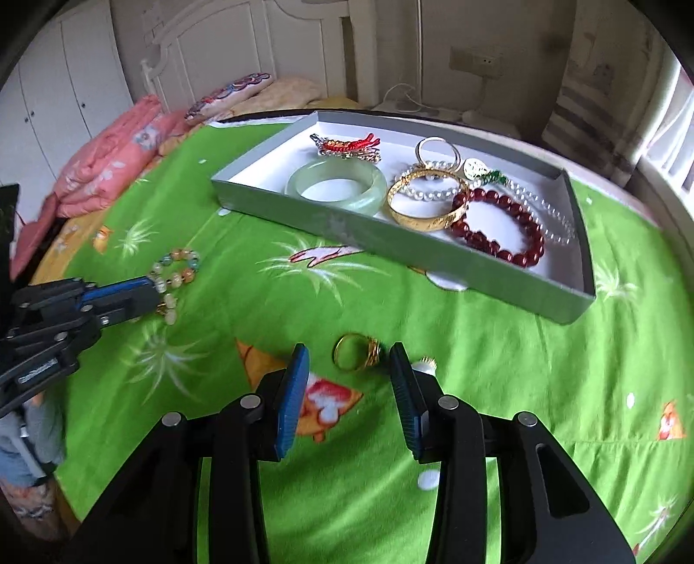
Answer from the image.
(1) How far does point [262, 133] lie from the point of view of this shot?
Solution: 32.8 centimetres
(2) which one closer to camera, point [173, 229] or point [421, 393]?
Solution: Point [421, 393]
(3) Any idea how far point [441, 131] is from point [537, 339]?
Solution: 21.9 centimetres
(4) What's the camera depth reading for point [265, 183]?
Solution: 22.9 centimetres
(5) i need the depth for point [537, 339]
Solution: 12.4 centimetres
